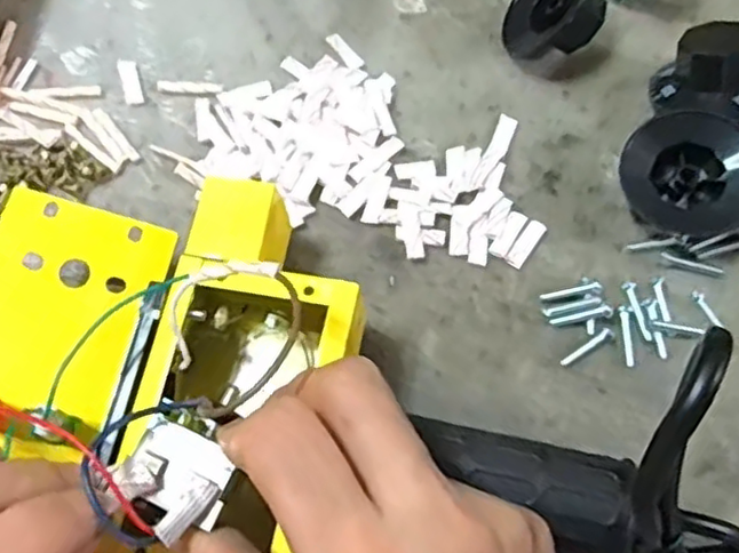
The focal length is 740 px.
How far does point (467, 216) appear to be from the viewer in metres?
0.30

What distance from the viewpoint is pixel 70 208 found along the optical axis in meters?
0.25

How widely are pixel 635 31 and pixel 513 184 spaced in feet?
0.32

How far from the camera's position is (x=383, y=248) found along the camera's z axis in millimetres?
293

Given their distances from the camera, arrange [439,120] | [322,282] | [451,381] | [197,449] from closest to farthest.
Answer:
[197,449]
[322,282]
[451,381]
[439,120]

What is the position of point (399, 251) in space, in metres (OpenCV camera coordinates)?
(0.011, -0.010, 0.292)

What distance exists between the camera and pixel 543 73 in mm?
322

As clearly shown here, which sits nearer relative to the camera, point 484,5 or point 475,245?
point 475,245

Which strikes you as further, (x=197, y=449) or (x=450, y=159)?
(x=450, y=159)

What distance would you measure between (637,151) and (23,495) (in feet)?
0.79

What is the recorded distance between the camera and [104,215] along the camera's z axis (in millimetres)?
258

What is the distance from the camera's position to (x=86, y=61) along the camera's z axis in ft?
1.03

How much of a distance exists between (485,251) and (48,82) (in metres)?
0.20

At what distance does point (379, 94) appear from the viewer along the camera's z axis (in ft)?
1.01

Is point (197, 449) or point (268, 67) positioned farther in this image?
point (268, 67)

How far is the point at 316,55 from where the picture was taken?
1.045ft

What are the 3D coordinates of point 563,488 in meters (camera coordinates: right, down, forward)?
(0.055, 0.061, 0.223)

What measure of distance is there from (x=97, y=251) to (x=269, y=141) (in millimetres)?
85

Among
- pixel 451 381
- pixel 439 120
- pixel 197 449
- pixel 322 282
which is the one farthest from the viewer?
pixel 439 120

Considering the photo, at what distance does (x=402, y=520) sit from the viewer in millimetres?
169

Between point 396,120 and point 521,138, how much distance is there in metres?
0.05

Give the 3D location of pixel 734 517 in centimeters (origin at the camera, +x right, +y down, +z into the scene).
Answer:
(12.5, 8.2, 27.1)
